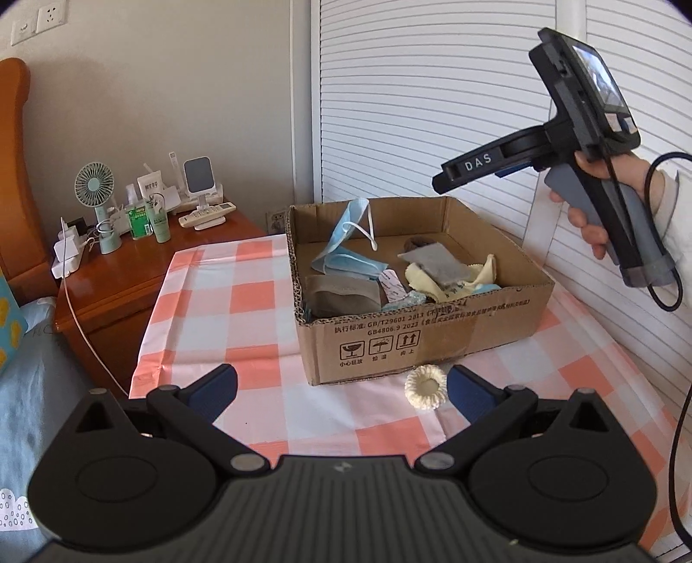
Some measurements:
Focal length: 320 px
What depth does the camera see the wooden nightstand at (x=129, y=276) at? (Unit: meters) 0.52 meters.
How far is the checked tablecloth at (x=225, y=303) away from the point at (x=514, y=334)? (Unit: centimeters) 33 centimeters.
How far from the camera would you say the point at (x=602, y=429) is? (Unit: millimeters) 60 millimeters.
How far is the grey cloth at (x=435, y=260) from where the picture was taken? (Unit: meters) 0.37 meters.
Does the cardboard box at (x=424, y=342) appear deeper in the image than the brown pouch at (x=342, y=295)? No.
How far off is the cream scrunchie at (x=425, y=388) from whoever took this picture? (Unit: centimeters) 26 centimeters.
